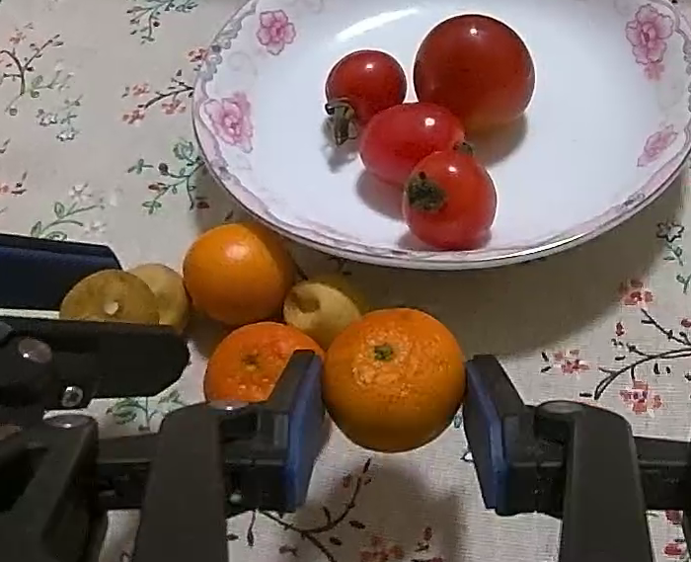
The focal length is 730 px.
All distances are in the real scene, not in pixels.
Tell me how far it is between pixel <205, 196> and pixel <422, 137>. Roughly is fine.
Answer:
9 cm
Which sits further from the lens, pixel <422, 137> or pixel <205, 196>?
Answer:
pixel <205, 196>
is pixel <11, 371> further away than 5 cm from cam
Reply YES or NO.
Answer:
YES
Please identify which of pixel <385, 527> and pixel <82, 224> is nearest the camera.
Answer:
pixel <385, 527>
From where the camera is, is pixel <496, 542> the more distant one compared to pixel <39, 151>? Reply YES or NO.
Answer:
NO
How far do you reckon pixel <385, 527> is from pixel <82, 224>? Roughly is fine.
Answer:
16 cm
distance pixel <11, 371> and pixel <39, 151>
Roughly is fine.
Answer:
21 cm
